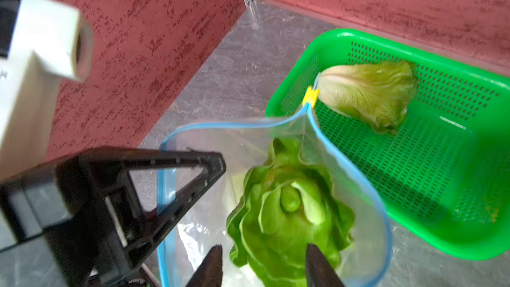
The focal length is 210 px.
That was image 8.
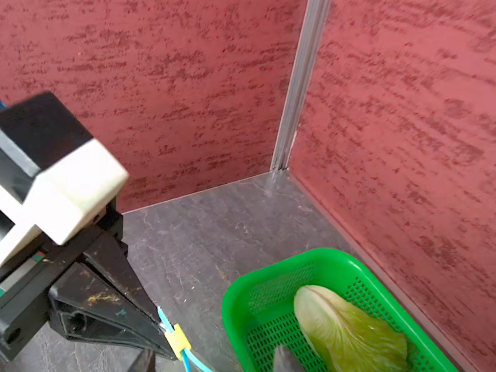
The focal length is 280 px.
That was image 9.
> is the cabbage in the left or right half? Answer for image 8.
right
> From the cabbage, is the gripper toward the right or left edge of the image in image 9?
left
